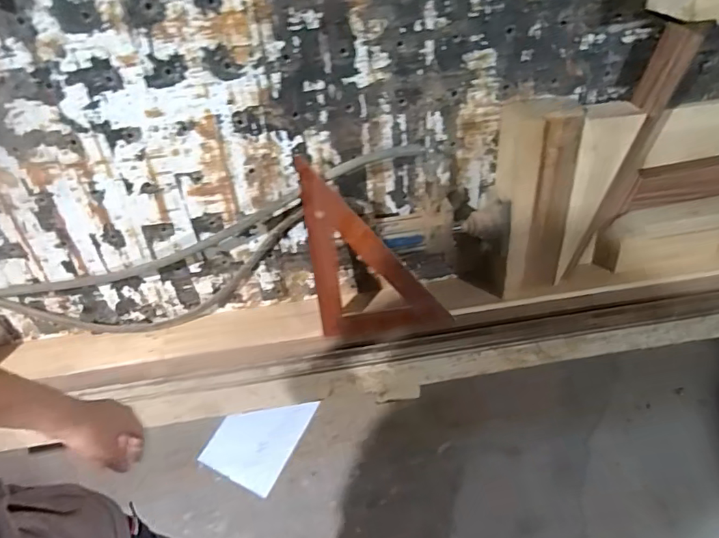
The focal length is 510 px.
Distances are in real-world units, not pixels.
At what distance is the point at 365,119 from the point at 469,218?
0.980 ft

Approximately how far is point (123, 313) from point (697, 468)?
151.5 centimetres

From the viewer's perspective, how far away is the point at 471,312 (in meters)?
1.147

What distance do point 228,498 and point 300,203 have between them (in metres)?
0.800

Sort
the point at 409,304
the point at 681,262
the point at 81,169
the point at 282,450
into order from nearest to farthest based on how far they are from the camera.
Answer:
the point at 81,169 → the point at 409,304 → the point at 681,262 → the point at 282,450

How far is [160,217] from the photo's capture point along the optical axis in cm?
102.7

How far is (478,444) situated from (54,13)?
1.298 metres

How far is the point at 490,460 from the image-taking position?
132.0 cm

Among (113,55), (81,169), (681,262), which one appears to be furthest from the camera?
(681,262)

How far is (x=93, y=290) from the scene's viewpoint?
1.123 meters

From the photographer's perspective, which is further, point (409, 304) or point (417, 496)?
point (417, 496)

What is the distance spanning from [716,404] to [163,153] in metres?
1.592

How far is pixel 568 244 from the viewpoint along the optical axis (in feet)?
3.652

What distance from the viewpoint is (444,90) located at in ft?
3.148

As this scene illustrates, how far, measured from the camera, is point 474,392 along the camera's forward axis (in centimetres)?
139.3

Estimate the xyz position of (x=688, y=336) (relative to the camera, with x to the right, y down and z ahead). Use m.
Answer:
(0.743, 0.152, 1.148)

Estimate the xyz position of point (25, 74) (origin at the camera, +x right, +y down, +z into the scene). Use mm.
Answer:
(-561, -327, 855)

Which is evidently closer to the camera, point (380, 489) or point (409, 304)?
point (409, 304)

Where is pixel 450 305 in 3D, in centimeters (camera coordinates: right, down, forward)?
(20.6, 8.2, 114.5)

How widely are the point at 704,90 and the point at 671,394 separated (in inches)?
33.50

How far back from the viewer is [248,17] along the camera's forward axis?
2.763 ft

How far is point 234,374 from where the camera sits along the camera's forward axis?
103.3 centimetres
